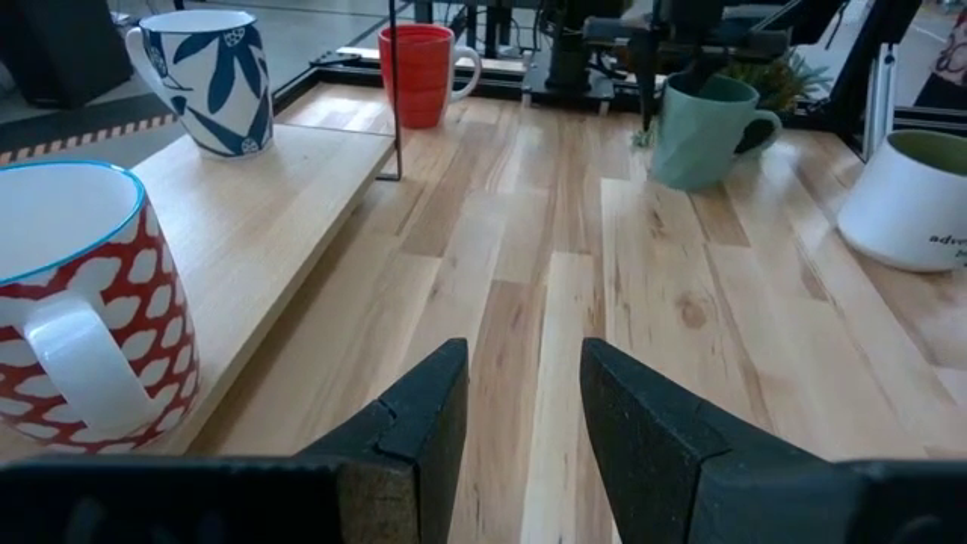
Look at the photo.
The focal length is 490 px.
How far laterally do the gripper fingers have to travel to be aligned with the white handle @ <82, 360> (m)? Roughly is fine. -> Left 0.13 metres.
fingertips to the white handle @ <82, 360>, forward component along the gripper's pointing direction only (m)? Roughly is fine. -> 0.03 metres.
